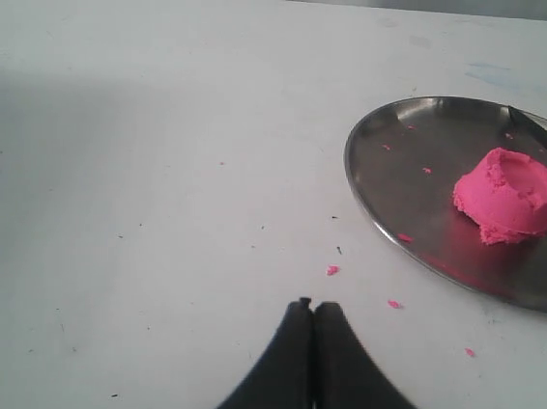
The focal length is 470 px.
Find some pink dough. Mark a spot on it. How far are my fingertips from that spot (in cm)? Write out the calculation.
Where the fingertips would meet: pixel (314, 336), depth ≈ 12.0 cm
Pink dough: pixel (509, 193), depth ≈ 33.5 cm
Ahead = object depth − fingertip depth = 33.5 − 12.0 = 21.5 cm
Right of the fingertips ≈ 13.9 cm
Down from the fingertips ≈ -4.4 cm
Straight-line distance = √(ahead² + right² + down²) = √(21.5² + 13.9² + (-4.4)²) = 26.0 cm
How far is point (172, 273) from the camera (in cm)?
28.7
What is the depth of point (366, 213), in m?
0.353
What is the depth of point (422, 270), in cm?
31.8
